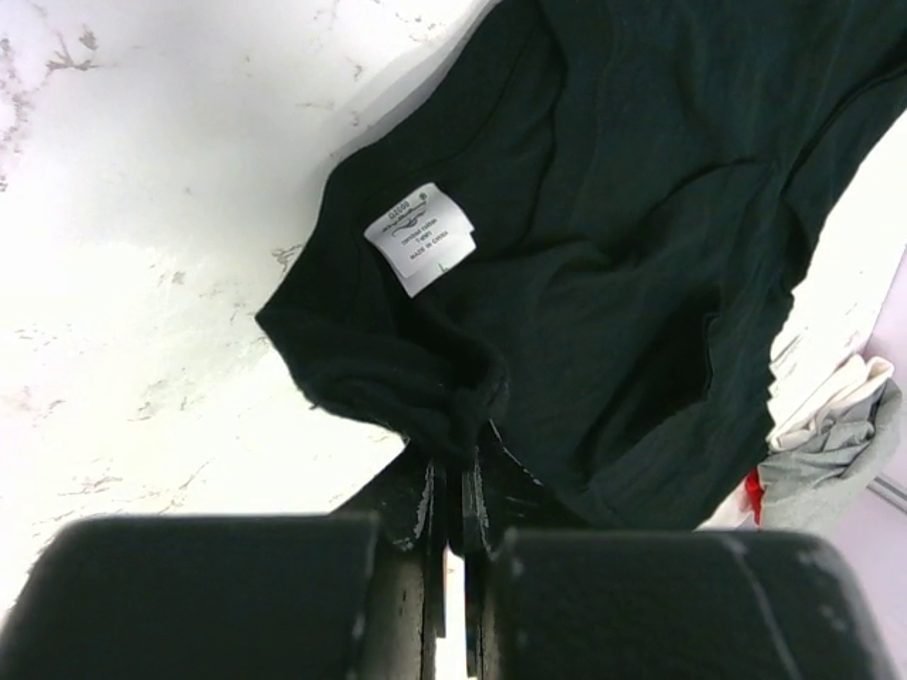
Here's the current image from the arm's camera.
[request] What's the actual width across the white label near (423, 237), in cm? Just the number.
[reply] 3
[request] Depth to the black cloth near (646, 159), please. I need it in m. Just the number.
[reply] 0.24
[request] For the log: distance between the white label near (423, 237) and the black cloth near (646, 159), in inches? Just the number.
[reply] 5
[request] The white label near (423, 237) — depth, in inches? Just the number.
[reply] 7
